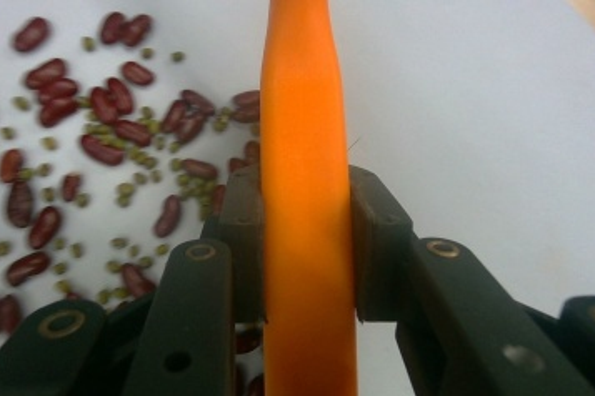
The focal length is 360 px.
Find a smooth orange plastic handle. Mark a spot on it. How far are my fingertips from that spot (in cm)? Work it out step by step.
Where the fingertips would meet: at (301, 227), depth ≈ 11.2 cm
Smooth orange plastic handle: at (309, 273), depth ≈ 8.1 cm
Ahead = object depth − fingertip depth = 8.1 − 11.2 = -3.1 cm
Right of the fingertips ≈ -0.1 cm
Down from the fingertips ≈ 0.8 cm
Straight-line distance = √(ahead² + right² + down²) = √((-3.1)² + (-0.1)² + 0.8²) = 3.2 cm
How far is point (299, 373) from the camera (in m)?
0.080
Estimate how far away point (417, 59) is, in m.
0.181
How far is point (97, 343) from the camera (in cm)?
5.7
